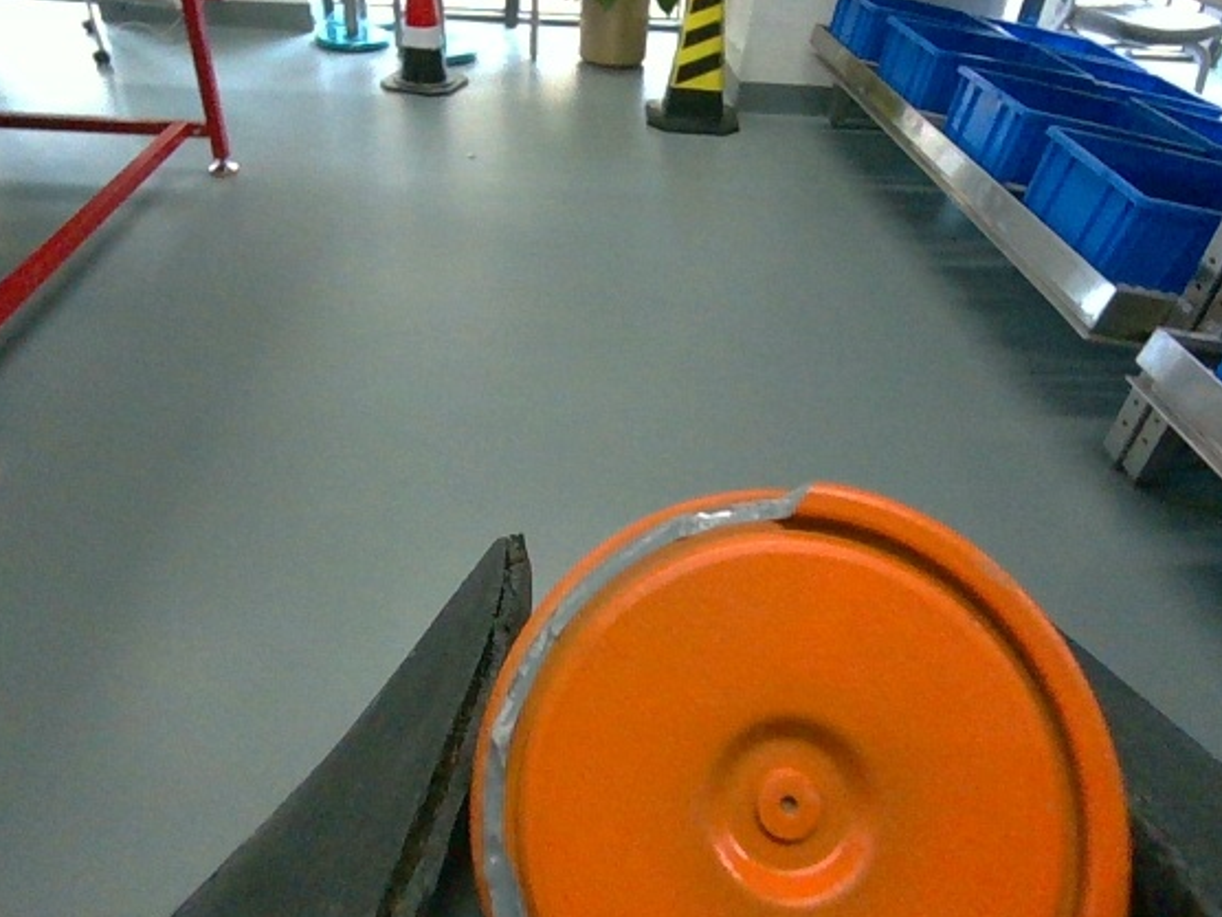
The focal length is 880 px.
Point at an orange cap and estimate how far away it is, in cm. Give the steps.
Location: (796, 742)
Opposite edges: (486, 704), (1097, 704)
Size in pixels = 1097 - 486 = 611 px
Actual size ~ 4.5 cm
Depth = focal length * actual size / size in pixels = 880 * 4.5 / 611 = 6.5 cm
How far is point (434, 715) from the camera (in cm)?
7.0
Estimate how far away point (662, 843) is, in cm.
6.4
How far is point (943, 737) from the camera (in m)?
0.064
